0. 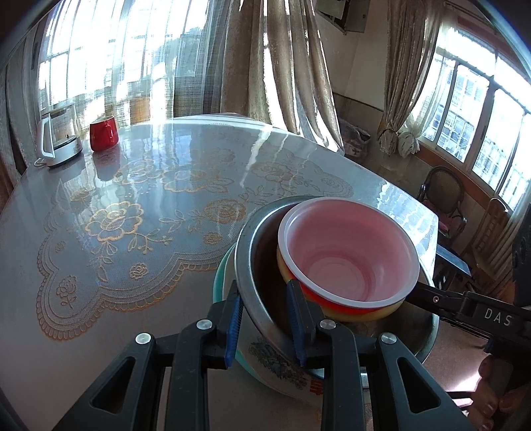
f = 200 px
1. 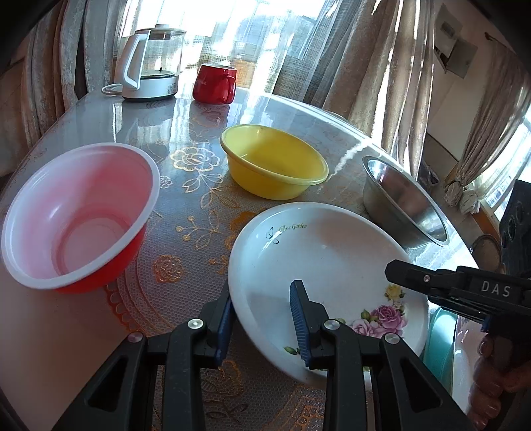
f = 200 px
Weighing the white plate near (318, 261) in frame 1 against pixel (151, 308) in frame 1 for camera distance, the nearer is pixel (151, 308) in frame 1.
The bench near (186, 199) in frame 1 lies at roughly 173 mm from the camera.
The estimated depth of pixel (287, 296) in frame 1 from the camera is 139 mm.
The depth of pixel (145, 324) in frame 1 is 98 mm.
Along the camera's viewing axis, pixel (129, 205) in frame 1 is 128 mm out.
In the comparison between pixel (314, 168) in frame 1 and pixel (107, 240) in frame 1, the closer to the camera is pixel (107, 240) in frame 1.
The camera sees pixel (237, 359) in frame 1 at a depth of 103 mm.
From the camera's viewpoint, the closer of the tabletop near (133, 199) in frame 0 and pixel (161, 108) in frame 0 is the tabletop near (133, 199) in frame 0.
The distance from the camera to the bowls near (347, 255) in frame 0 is 183 mm.
